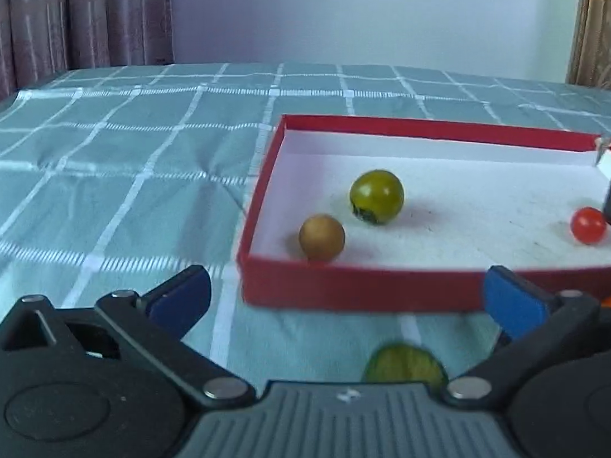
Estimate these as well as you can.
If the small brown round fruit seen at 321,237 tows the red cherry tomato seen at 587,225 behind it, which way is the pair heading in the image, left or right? Left.
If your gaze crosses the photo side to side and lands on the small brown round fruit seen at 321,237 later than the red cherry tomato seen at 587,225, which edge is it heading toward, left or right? Left.
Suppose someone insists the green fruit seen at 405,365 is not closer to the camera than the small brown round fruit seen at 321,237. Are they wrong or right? Wrong.
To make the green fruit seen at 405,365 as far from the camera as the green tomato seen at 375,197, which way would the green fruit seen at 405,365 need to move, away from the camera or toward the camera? Away from the camera.
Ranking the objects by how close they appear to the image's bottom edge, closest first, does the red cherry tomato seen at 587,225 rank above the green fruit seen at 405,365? No.
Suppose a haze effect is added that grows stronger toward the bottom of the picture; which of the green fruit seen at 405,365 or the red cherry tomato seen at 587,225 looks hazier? The green fruit.
